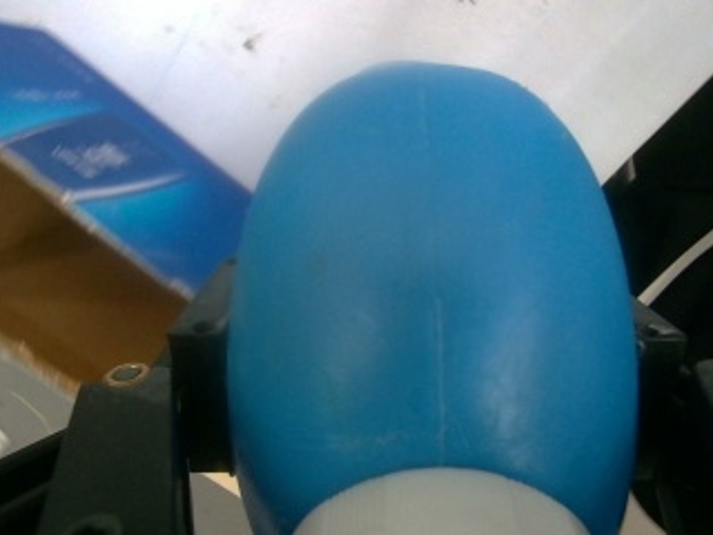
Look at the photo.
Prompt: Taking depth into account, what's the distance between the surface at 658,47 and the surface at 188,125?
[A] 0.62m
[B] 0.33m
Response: [B] 0.33m

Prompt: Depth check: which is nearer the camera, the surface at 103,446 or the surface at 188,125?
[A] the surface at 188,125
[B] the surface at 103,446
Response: [B] the surface at 103,446

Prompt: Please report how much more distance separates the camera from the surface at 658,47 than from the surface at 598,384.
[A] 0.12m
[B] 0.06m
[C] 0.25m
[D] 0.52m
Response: [C] 0.25m

